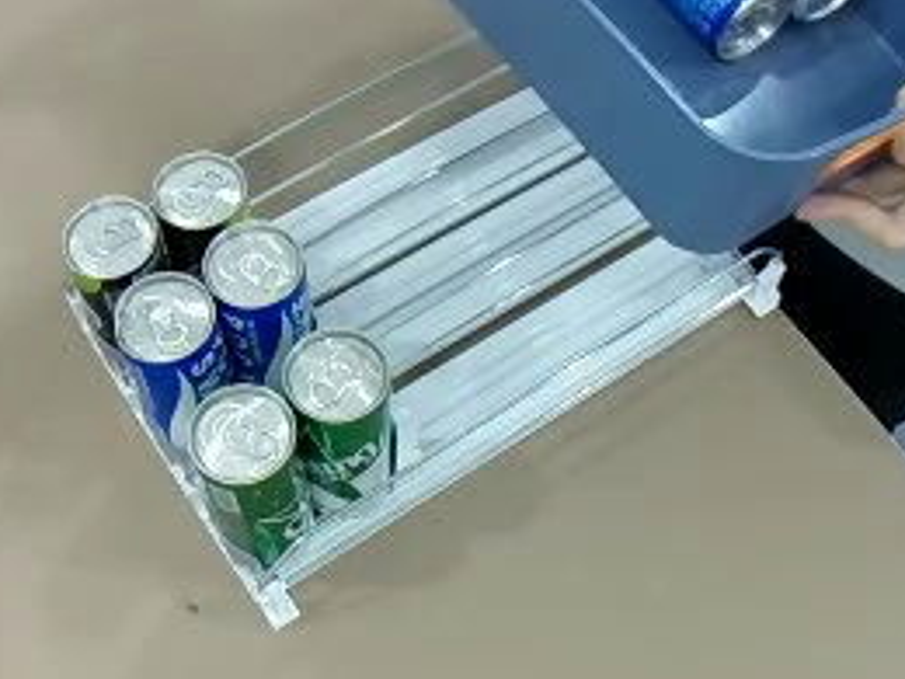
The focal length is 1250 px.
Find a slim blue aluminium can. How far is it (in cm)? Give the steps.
Location: (165, 318)
Opposite edges: (138, 370), (226, 349)
Span in the image = sqrt((226 - 138)^2 + (370 - 349)^2) = 90 px
Physical span ≈ 4.6 cm
Depth = focal length * physical span / span in the image = 1250 * 4.6 / 90 = 63.9 cm
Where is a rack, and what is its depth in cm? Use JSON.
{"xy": [468, 238], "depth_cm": 79.2}
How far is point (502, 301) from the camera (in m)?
0.78
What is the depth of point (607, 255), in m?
0.80
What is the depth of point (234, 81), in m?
0.83
